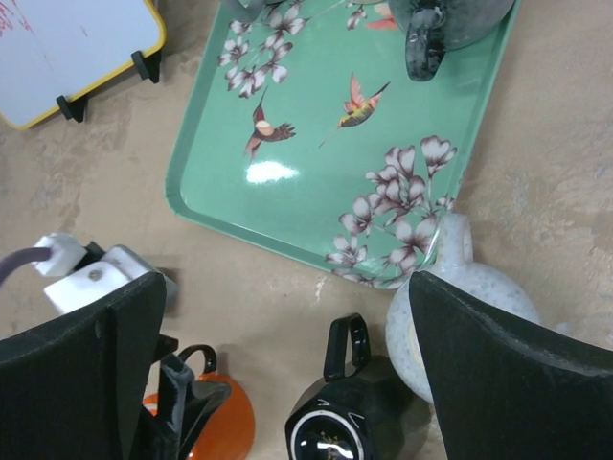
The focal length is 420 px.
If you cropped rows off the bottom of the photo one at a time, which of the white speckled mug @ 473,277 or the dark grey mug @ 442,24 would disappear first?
the white speckled mug
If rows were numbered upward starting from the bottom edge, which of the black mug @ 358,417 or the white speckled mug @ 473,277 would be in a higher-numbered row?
the white speckled mug
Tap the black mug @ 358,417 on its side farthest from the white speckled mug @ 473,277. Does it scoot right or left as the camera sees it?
right
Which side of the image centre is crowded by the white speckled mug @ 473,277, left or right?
right
